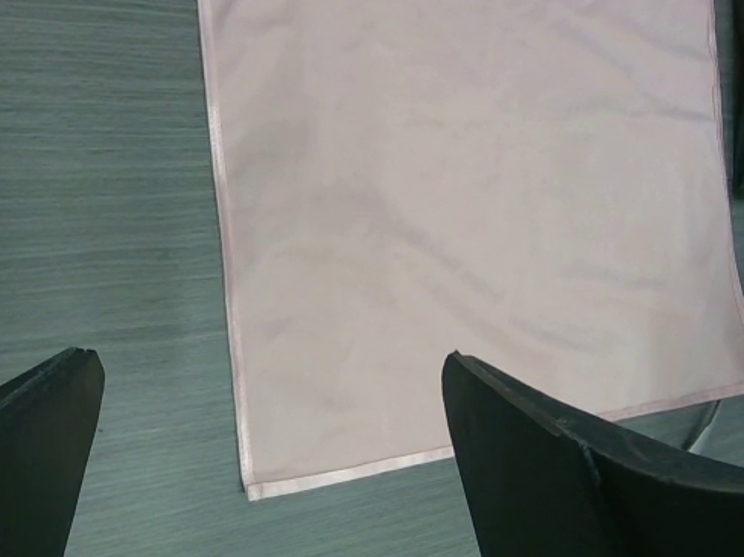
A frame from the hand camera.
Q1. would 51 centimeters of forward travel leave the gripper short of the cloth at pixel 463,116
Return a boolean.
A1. false

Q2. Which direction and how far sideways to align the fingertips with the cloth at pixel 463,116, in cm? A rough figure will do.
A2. right: 14 centimeters

